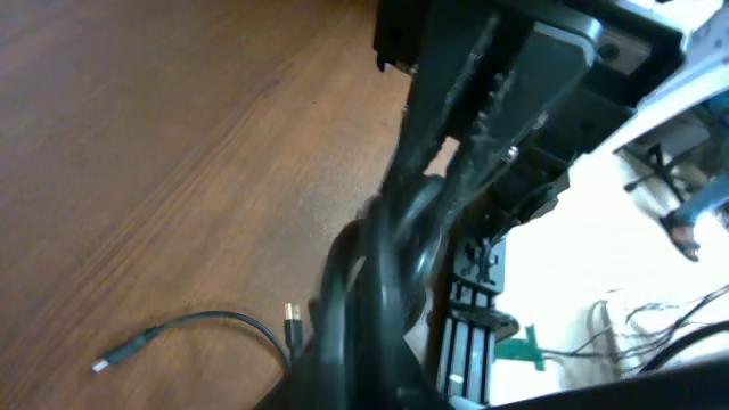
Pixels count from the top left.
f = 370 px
how far should the hand go to the side and up or down to be in front of the metal-tipped plug at [122, 352]
Round it.
Answer:
left by 21 centimeters / down by 18 centimeters
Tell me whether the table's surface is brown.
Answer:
Yes, the table has a brown wood-grain surface.
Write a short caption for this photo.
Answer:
Black gripper above a cable on a wooden table
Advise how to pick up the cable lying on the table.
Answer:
Grip it gently by a plug's black housing.
